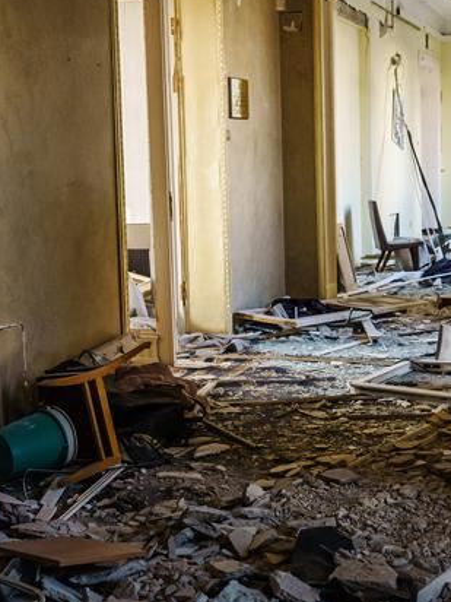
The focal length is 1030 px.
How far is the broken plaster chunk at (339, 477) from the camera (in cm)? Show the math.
Edge pixels: (320, 476), (359, 476)
Real size ≈ 16.1 cm
Apparent size = 359 − 320 = 39 px
Distance = focal length × real size ÷ apparent size = 1030 × 16.1 ÷ 39 = 425.2 cm
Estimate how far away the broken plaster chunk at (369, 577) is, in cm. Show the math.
Edge pixels: (334, 570), (397, 579)
Real size ≈ 19.6 cm
Apparent size = √((397 − 334)² + (579 − 570)²) = 64 px
Distance = focal length × real size ÷ apparent size = 1030 × 19.6 ÷ 64 = 315.4 cm
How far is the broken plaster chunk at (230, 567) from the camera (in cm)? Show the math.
Edge pixels: (209, 563), (251, 570)
Real size ≈ 14.1 cm
Apparent size = √((251 − 209)² + (570 − 563)²) = 43 px
Distance = focal length × real size ÷ apparent size = 1030 × 14.1 ÷ 43 = 337.7 cm
